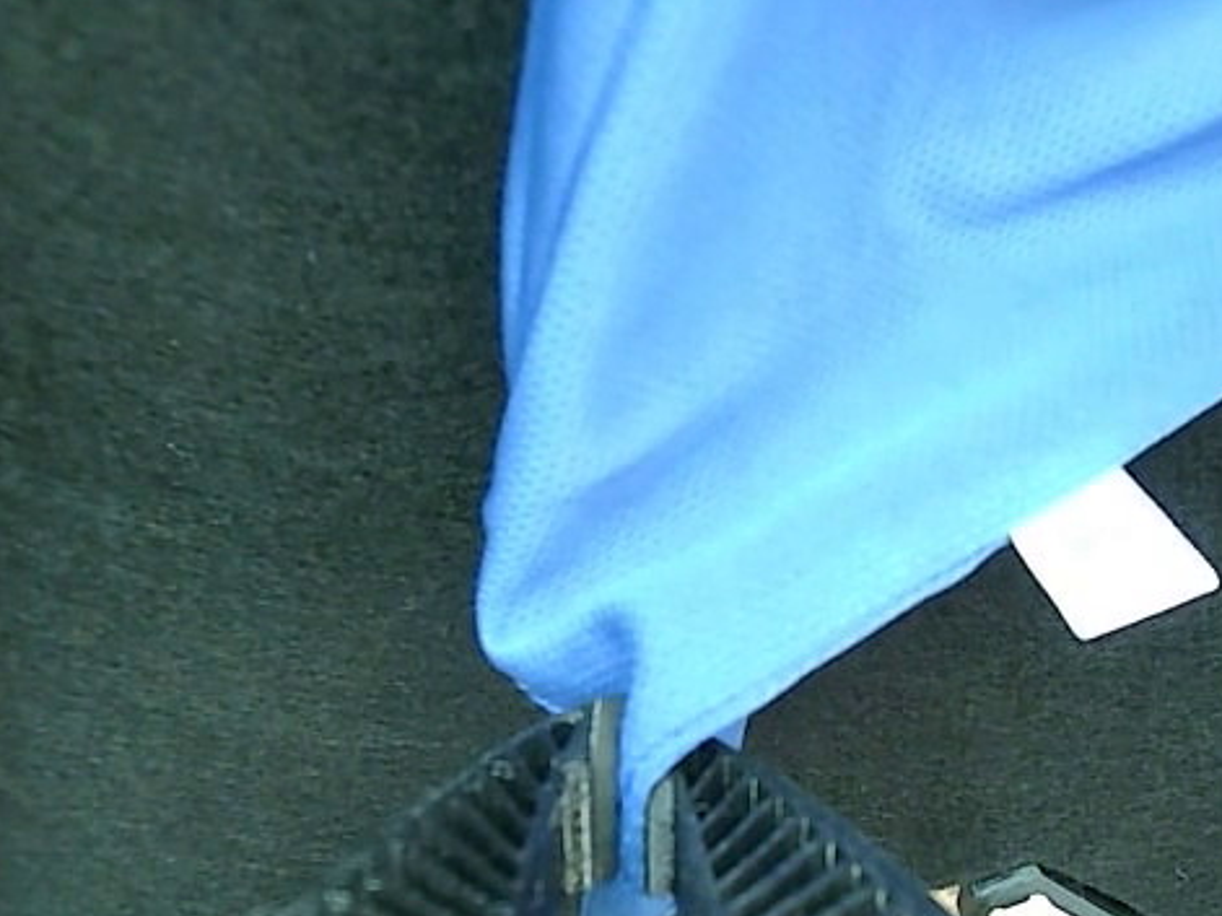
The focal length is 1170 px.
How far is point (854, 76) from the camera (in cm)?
13.2
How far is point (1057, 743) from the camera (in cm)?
21.6
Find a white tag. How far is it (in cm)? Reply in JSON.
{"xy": [1116, 554], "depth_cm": 19.2}
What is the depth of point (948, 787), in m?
0.22
